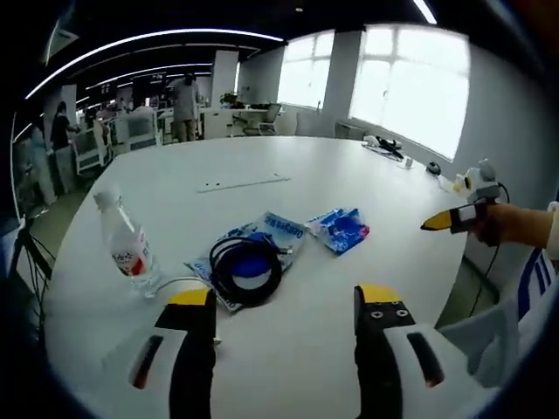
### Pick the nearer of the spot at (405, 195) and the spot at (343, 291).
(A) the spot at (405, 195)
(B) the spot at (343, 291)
B

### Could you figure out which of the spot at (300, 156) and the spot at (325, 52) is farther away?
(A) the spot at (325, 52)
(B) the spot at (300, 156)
A

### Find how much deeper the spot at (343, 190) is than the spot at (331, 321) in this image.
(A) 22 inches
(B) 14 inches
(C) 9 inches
B

